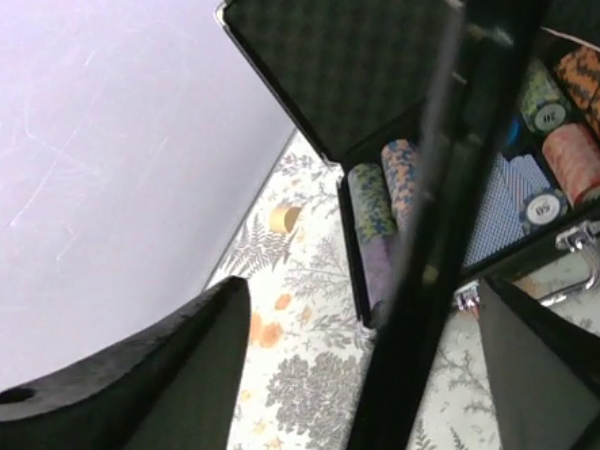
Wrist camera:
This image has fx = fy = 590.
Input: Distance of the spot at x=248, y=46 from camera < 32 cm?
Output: no
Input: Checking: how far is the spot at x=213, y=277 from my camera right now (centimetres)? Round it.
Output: 77 cm
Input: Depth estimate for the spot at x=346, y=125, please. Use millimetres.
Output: 624 mm
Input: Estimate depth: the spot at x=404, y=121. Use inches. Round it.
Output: 24 in
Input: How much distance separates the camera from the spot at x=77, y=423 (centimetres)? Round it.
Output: 7 cm
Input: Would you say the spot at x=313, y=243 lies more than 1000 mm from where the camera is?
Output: no
